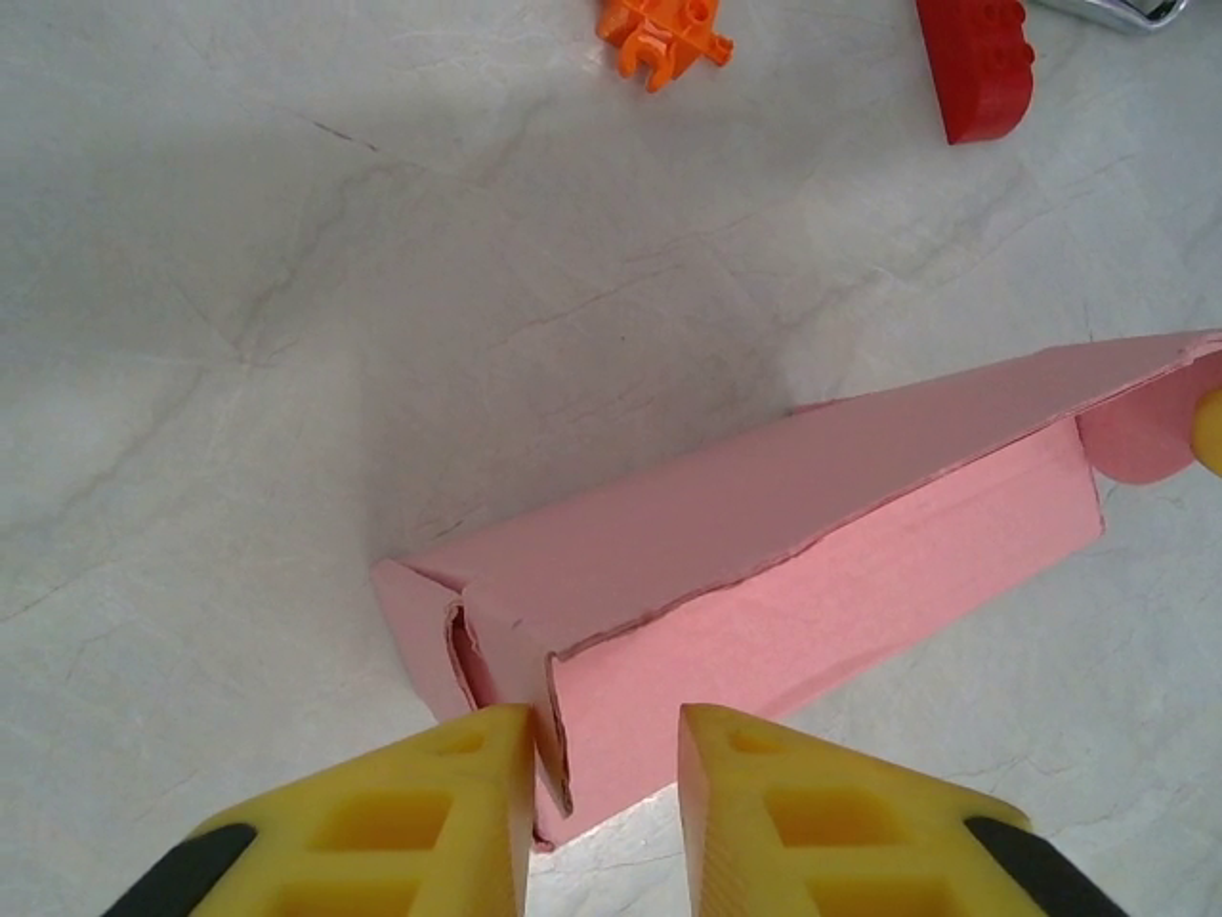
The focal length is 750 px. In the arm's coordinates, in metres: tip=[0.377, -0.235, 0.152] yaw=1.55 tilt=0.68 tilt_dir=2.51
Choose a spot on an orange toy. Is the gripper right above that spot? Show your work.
Orange toy: pixel (663, 33)
Going straight down, the gripper lands at: (451, 652)
Error right in the picture ≈ 0.069 m
Error up in the picture ≈ 0.179 m
Picture right, in the arm's axes = (cos(yaw), sin(yaw)) = (cos(1.55), sin(1.55)) = (0.021, 1.000)
Picture up, in the arm's axes = (-sin(yaw), cos(yaw)) = (-1.000, 0.021)
Move = error right × picture right + error up × picture up = 0.069 × (0.021, 1.000) + 0.179 × (-1.000, 0.021) = (-0.178, 0.073) m
Goal = tip + move = (0.377, -0.235) + (-0.178, 0.073) = (0.199, -0.162) m
Distance to move = √((-0.178)² + 0.073²) = 0.192 m
Lined up (within 0.02 m)? 0.192 ≥ 0.02, so no
